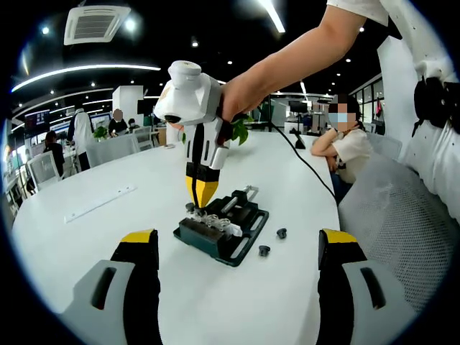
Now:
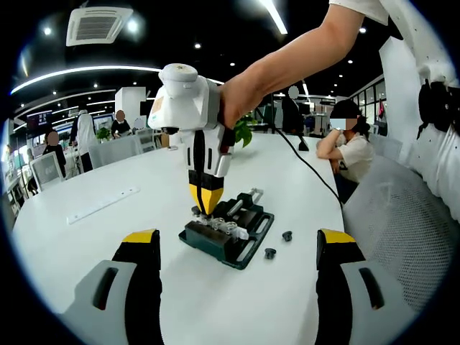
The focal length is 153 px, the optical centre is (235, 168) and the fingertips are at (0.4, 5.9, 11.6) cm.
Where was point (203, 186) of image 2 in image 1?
[198, 178]
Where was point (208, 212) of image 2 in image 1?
[201, 204]
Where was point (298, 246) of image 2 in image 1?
[293, 243]
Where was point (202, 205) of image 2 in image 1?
[195, 198]
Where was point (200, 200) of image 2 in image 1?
[195, 192]
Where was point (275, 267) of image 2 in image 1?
[270, 264]
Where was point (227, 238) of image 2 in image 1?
[220, 235]
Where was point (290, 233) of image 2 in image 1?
[285, 230]
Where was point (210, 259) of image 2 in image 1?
[204, 256]
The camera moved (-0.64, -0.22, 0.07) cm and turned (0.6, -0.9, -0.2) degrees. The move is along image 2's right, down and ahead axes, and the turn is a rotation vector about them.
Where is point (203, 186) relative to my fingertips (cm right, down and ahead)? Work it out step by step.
In image 1: (198, 178)
Lens distortion: small
Corrected for the turn = (198, 178) rotated by (-0.6, 0.9, 0.2) degrees = (200, 179)
Disparity in y = 179 - 186 = -7 px, too small to triangulate
Depth ≈ 21.0 cm
Right of the camera = (x - centre x) * depth / focal length = (203 - 235) * 21.0 / 153 = -4.4 cm
Down from the camera = (y - centre y) * depth / focal length = (186 - 168) * 21.0 / 153 = 2.5 cm
From the fingertips = (right, down, depth) - fingertips = (-4.4, 2.5, 21.0) - (0.4, 5.9, 11.6) = (-4.8, -3.4, 9.4) cm
Between the fingers? no
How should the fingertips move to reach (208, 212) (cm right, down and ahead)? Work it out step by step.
In image 1: (201, 204)
Lens distortion: small
Corrected for the turn = (201, 204) rotated by (-0.6, 0.9, 0.2) degrees = (203, 205)
Disparity in y = 205 - 212 = -7 px, too small to triangulate
Depth ≈ 22.1 cm
Right of the camera ≈ -4.0 cm
Down from the camera ≈ 6.6 cm
From the fingertips = (right, down, depth) - fingertips = (-4.0, 6.6, 22.1) - (0.4, 5.9, 11.6) = (-4.4, 0.7, 10.5) cm
Between the fingers? no
